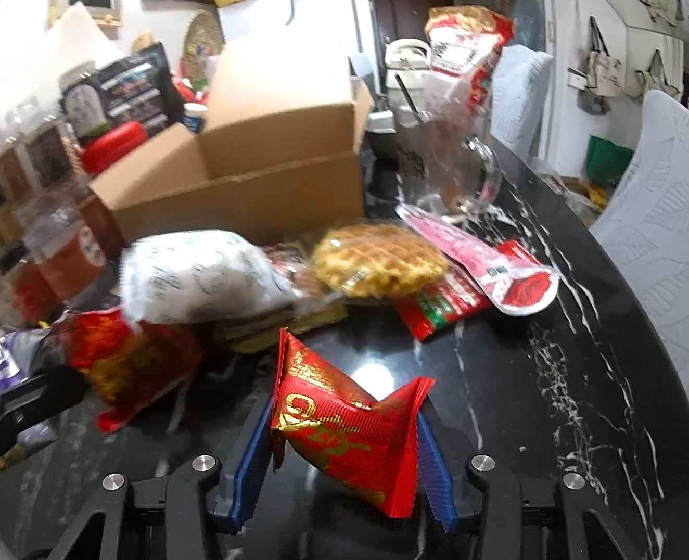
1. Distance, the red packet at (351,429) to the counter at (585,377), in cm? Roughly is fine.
~16 centimetres
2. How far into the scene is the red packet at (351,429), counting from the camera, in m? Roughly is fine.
~0.09 metres
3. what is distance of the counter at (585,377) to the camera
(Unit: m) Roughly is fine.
~0.15 metres
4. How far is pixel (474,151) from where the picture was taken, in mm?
~228 millimetres
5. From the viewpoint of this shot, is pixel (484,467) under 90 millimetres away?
Yes
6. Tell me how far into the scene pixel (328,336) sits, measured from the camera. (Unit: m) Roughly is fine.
~0.21 metres
